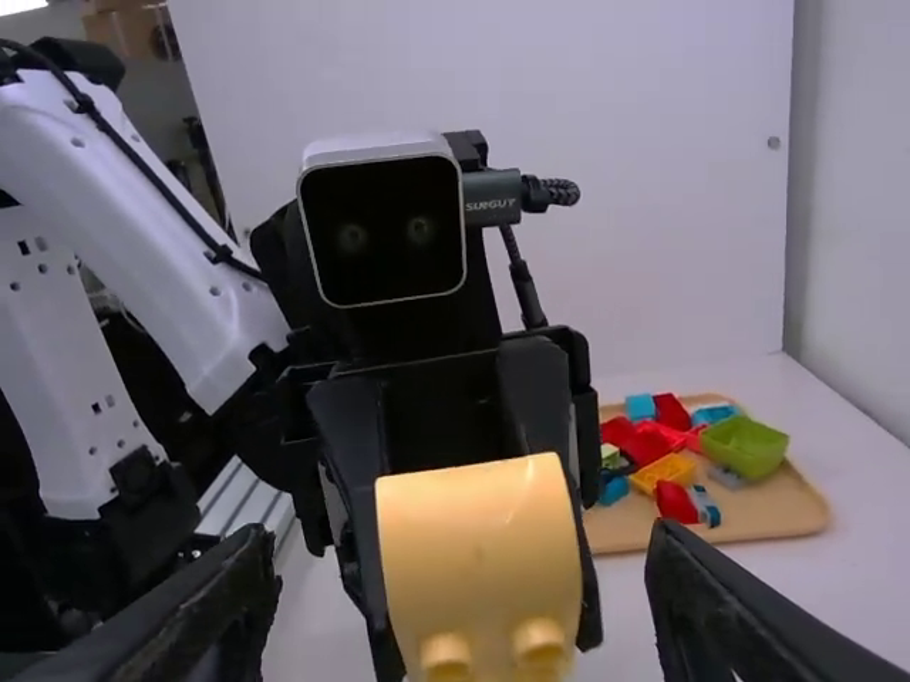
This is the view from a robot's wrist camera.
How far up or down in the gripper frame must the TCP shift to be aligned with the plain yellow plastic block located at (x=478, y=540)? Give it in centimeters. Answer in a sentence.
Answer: Nudge it 0.3cm up.
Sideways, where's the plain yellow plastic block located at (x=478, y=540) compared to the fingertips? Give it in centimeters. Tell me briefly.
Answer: Estimate: 0.3cm right.
